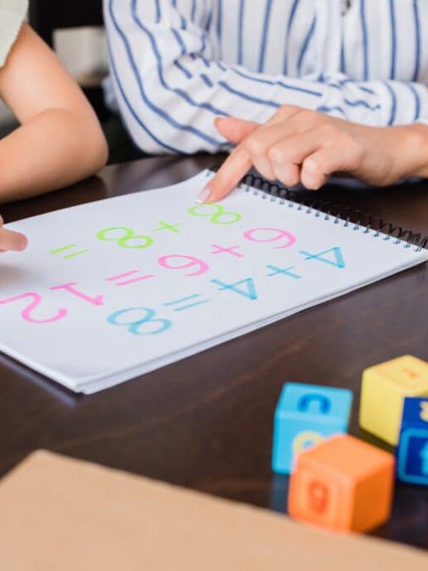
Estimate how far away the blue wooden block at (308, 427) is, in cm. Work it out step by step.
Opposite edges: (289, 382), (289, 474)
Real size ≈ 4.4 cm
Size in pixels = 474 − 382 = 92 px
Focal length ≈ 860 px
Depth = focal length × real size ÷ size in pixels = 860 × 4.4 ÷ 92 = 41.1 cm
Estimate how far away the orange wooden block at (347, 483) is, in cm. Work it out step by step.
Opposite edges: (288, 483), (394, 483)
Real size ≈ 4.6 cm
Size in pixels = 394 − 288 = 106 px
Depth = focal length × real size ÷ size in pixels = 860 × 4.6 ÷ 106 = 37.3 cm
